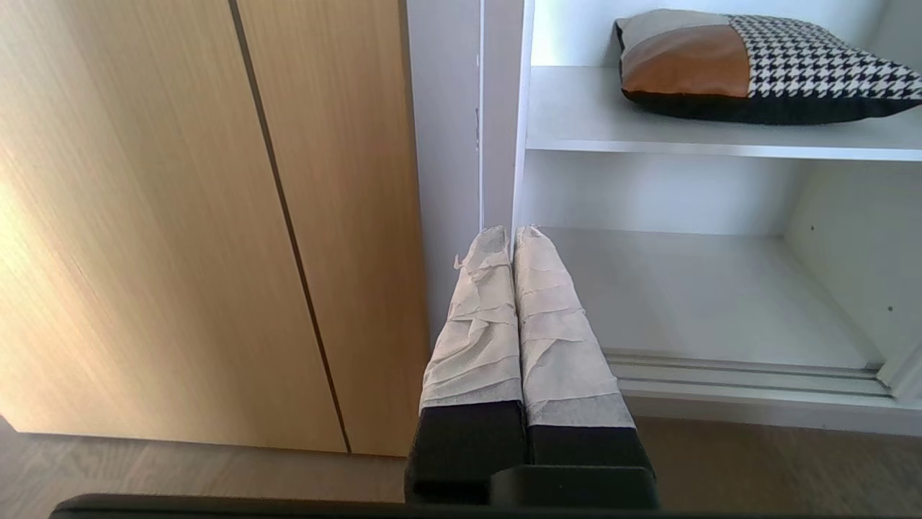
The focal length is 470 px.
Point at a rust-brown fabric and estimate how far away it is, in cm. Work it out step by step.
Pixel: (689, 60)
Edge pixels: (625, 55), (748, 62)
Span in the image = √((748 - 625)² + (62 - 55)²) = 123 px
Actual span ≈ 20.1 cm
Distance from the camera = focal length · actual span / span in the image = 470 · 20.1 / 123 = 76.8 cm
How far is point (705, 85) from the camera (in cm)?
75.5
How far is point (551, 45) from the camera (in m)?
1.110
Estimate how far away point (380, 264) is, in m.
0.632
